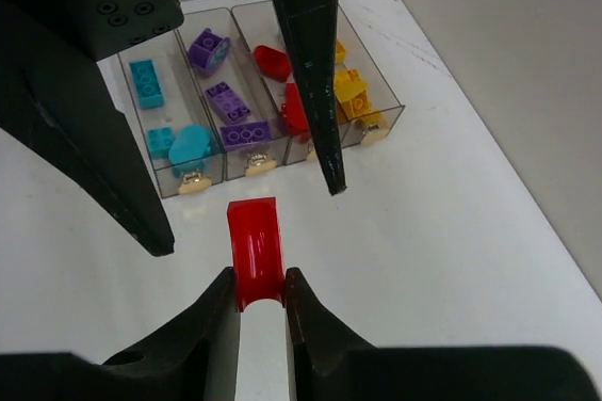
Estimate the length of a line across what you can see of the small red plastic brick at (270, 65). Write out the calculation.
Physical size ≈ 4.0 cm
Endpoints: (266, 76), (276, 50)
Size in the image = sqrt((276 - 266)^2 + (76 - 50)^2) = 28 px
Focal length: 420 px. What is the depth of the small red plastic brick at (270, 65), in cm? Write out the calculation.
Distance from the camera = focal length * physical size / size in the image = 420 * 4.0 / 28 = 60.0 cm
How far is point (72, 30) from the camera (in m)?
0.14
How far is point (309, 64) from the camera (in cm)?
11.5
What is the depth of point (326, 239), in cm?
51.0
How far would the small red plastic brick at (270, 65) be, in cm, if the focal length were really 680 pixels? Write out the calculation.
Distance from the camera = focal length * physical size / size in the image = 680 * 4.0 / 28 = 97.1 cm
